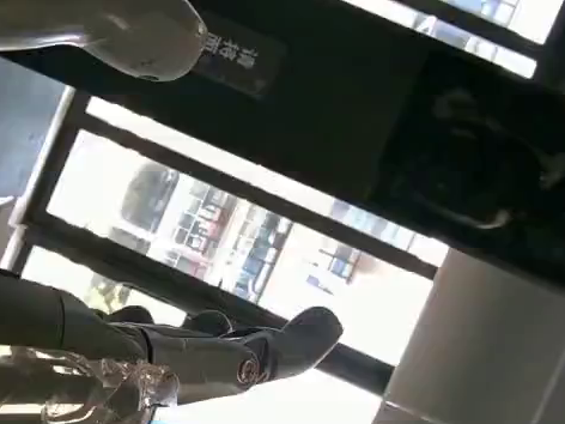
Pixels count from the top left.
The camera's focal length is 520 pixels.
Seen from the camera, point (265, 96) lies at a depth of 0.425 m.
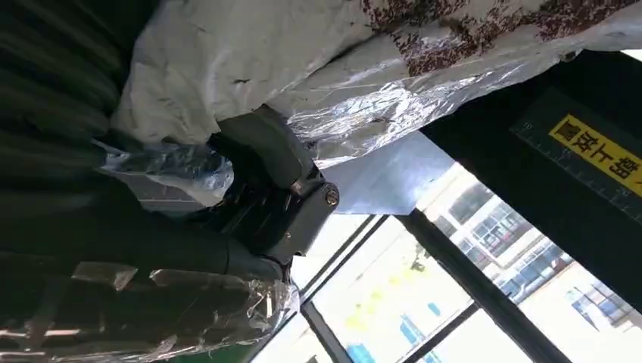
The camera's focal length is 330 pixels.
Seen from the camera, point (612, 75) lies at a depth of 0.262 m.
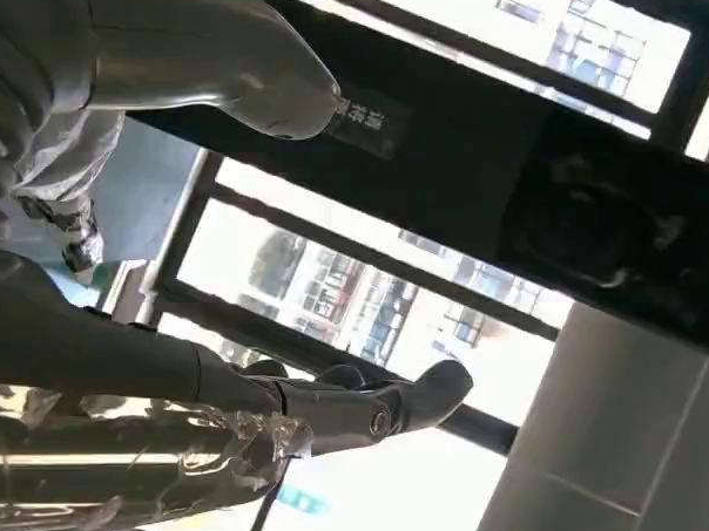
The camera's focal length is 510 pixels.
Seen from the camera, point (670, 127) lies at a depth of 1.916 m.
